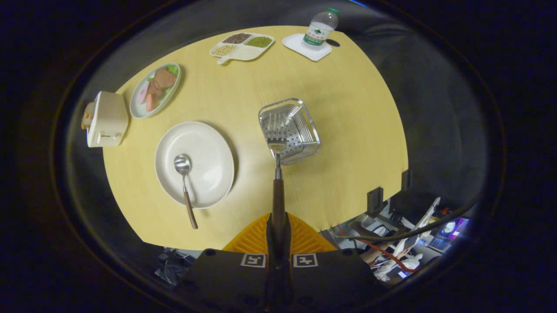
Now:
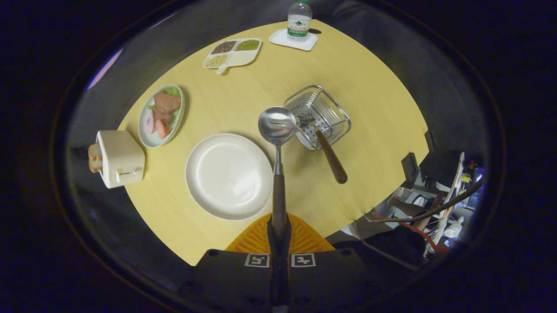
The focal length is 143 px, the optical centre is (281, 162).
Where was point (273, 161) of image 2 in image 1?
[238, 160]
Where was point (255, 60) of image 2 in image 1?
[258, 58]
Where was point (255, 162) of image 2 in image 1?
[220, 157]
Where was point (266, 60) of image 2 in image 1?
[269, 60]
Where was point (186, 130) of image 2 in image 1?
[171, 110]
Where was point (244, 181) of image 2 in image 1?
[205, 172]
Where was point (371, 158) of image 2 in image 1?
[335, 180]
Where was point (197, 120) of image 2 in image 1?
[183, 103]
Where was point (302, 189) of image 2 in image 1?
[257, 193]
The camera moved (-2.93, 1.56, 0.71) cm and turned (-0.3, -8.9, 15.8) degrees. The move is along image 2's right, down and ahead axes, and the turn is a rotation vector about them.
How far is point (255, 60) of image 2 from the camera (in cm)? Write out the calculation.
Match in image 1: (258, 58)
Lens distortion: too large to triangulate
Depth by eye: about 28.5 cm
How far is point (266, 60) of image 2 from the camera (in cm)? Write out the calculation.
Match in image 1: (269, 60)
Lens distortion: too large to triangulate
Depth by eye: about 28.5 cm
